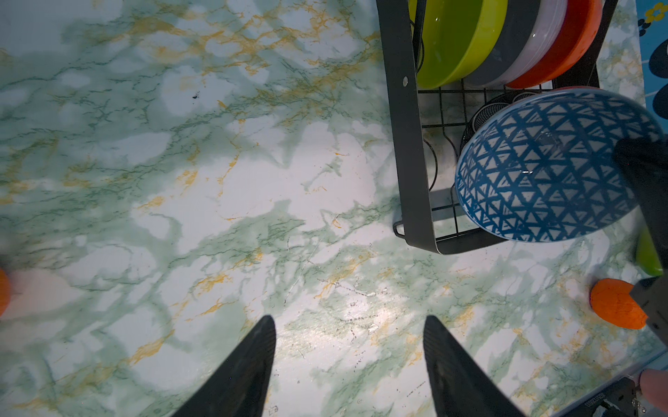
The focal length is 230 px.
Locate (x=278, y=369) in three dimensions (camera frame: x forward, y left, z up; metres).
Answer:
(0.235, 0.066, -0.163)

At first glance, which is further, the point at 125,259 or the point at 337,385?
the point at 337,385

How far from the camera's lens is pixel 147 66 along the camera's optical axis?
208 millimetres

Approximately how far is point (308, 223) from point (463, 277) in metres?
0.220

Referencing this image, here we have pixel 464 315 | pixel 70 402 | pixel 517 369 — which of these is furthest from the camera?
pixel 517 369

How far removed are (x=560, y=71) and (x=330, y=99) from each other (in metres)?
0.255

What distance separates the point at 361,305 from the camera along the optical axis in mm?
265

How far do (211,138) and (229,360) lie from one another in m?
0.204

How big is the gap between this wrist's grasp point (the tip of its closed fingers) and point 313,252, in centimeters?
15.9

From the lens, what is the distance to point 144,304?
0.664 ft

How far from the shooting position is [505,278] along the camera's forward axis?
335 mm

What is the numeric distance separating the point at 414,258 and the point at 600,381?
426 millimetres

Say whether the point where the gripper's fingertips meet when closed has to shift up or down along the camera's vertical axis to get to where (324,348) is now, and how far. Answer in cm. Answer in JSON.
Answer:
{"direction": "down", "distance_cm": 10.2}

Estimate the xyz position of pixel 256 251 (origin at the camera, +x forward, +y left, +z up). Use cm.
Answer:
(23.2, 8.8, -5.1)

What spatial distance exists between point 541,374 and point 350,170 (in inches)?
16.23

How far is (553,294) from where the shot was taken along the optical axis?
36.6 centimetres

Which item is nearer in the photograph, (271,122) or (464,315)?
(271,122)

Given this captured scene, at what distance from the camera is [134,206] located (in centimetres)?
20.3

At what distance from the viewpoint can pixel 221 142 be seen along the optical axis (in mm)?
225

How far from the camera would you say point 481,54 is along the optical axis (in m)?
0.210

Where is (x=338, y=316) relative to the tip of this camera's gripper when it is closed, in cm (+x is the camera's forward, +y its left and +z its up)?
(16.1, 0.7, -7.3)

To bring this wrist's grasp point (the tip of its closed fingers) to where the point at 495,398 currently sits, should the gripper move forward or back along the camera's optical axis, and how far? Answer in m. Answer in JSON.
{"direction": "back", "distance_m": 0.036}

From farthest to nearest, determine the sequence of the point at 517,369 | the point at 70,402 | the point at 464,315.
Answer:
1. the point at 517,369
2. the point at 464,315
3. the point at 70,402

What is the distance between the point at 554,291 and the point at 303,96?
1.510ft

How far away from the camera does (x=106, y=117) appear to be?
0.199 meters

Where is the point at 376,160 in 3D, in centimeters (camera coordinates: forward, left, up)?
(27.7, -3.8, 4.0)

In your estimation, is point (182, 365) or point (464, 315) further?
point (464, 315)
